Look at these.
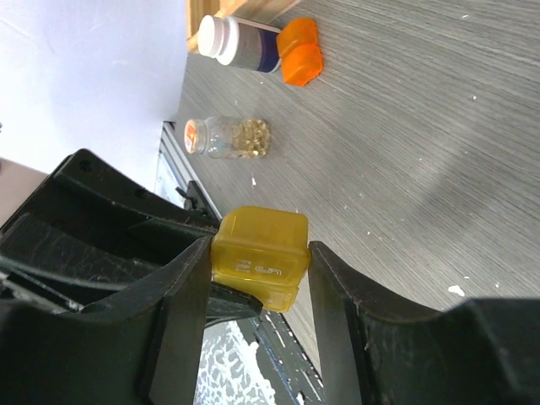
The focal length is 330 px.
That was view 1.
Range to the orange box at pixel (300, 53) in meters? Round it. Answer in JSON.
{"result_m": 0.32}
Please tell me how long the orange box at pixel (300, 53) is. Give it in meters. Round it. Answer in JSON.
{"result_m": 0.06}
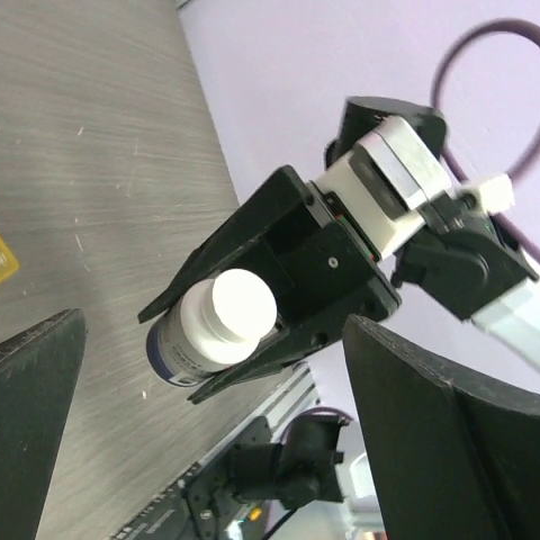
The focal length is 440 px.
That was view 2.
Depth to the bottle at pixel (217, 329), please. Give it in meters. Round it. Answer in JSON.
{"result_m": 0.22}
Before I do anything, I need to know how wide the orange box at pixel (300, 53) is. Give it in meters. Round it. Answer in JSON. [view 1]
{"result_m": 0.04}
